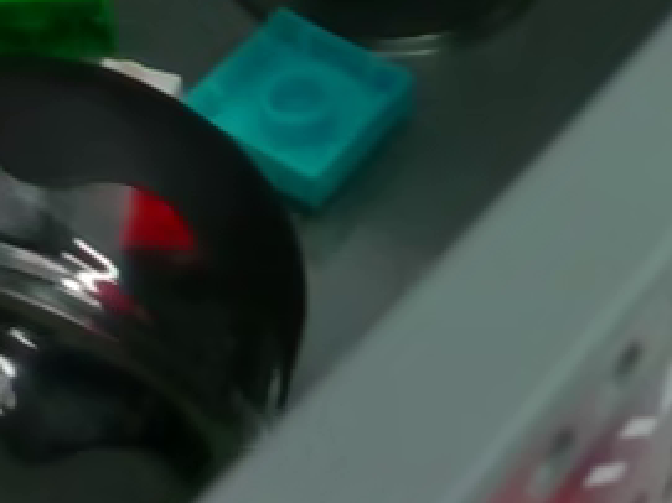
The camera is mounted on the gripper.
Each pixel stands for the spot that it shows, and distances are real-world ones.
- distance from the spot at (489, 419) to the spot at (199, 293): 122 millimetres
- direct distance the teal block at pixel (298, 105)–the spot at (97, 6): 47 millimetres
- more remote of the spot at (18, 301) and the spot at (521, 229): the spot at (18, 301)
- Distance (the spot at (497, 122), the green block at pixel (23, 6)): 95 millimetres
